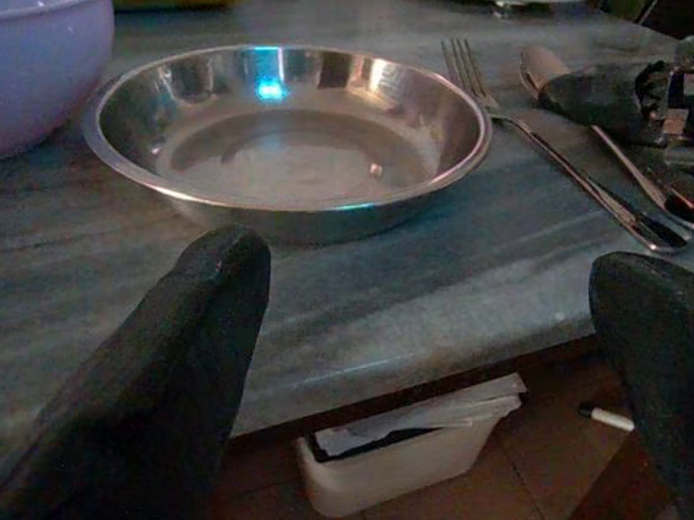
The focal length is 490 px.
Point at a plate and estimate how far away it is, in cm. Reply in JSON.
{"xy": [288, 134], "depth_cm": 23.4}
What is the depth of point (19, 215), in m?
0.172
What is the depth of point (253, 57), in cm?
24.5
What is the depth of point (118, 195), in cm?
18.6
